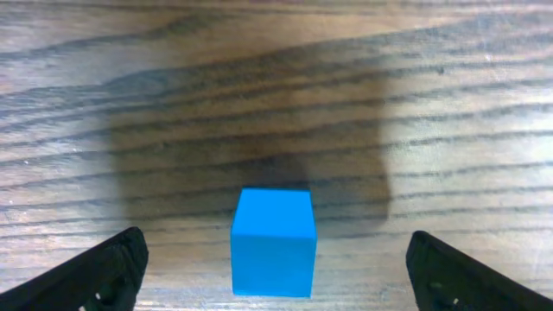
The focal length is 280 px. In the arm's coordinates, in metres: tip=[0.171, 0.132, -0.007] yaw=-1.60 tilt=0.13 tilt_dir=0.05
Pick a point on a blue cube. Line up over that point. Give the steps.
Blue cube: at (273, 231)
Going straight down, the gripper lands at: (276, 245)
Offset right in the picture ≈ -0.001 m
Offset up in the picture ≈ 0.015 m
Picture right, in the arm's axes = (cos(yaw), sin(yaw)) = (cos(-1.60), sin(-1.60)) = (-0.029, -1.000)
Picture up, in the arm's axes = (-sin(yaw), cos(yaw)) = (1.000, -0.029)
Move = offset right · picture right + offset up · picture up = -0.001 · (-0.029, -1.000) + 0.015 · (1.000, -0.029) = (0.015, 0.001) m
Target = tip + move = (0.171, 0.132) + (0.015, 0.001) = (0.186, 0.133) m
Length of the move = √(0.015² + 0.001²) = 0.015 m
Lined up already (within 0.02 m)? 0.015 < 0.02, so yes
